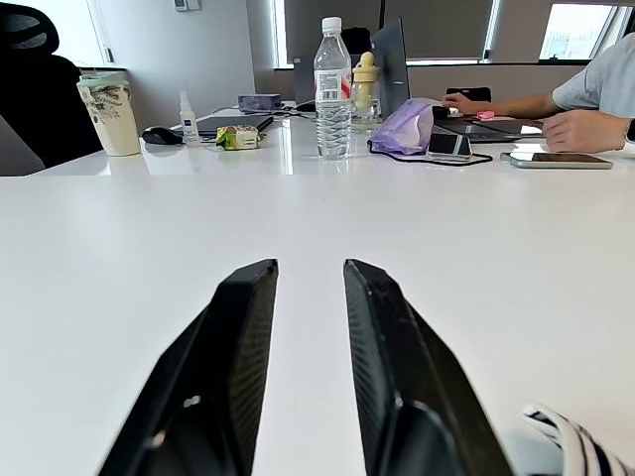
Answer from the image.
1. Between the spot at pixel (621, 47) and the cup at (107, 113), which is nearer the lens?
[a] the spot at pixel (621, 47) [b] the cup at (107, 113)
b
2. How far do you reckon the spot at pixel (258, 222) is from the cup at (107, 113)?
[a] 28.9 inches [b] 18.4 inches
b
3. Can you tell how far the spot at pixel (621, 378) is from the camera?
[a] 6.4 inches [b] 13.0 inches
a
4. Tell me the distance from the viewpoint to the spot at pixel (374, 312).
[a] 2.6 inches [b] 7.2 inches [c] 4.3 inches
a
5. Which of the spot at pixel (231, 190) and the spot at pixel (258, 222) is at the front, depth-wise?
[a] the spot at pixel (258, 222) [b] the spot at pixel (231, 190)
a
6. If you measured from the camera, would the spot at pixel (96, 101) or the spot at pixel (36, 456) be closer?
[a] the spot at pixel (96, 101) [b] the spot at pixel (36, 456)
b
